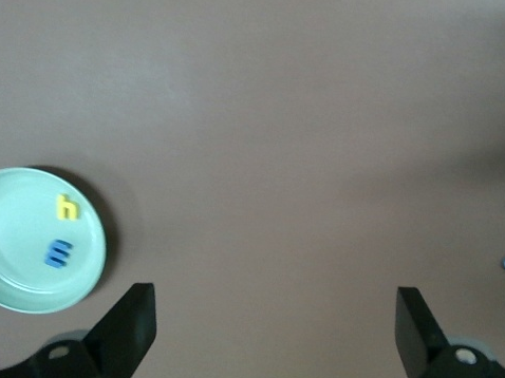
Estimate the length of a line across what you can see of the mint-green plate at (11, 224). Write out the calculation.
Physical size ≈ 19.7 cm
Edges: (33, 169), (33, 313)
Size in the image = 313 - 169 = 144 px
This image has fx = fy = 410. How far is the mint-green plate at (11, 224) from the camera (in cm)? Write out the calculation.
Depth = focal length * physical size / size in the image = 410 * 19.7 / 144 = 56.1 cm
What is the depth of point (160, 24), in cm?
51.2
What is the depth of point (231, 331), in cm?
57.7
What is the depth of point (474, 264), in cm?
56.5
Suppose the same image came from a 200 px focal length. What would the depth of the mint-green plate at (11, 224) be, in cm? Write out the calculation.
Depth = focal length * physical size / size in the image = 200 * 19.7 / 144 = 27.4 cm
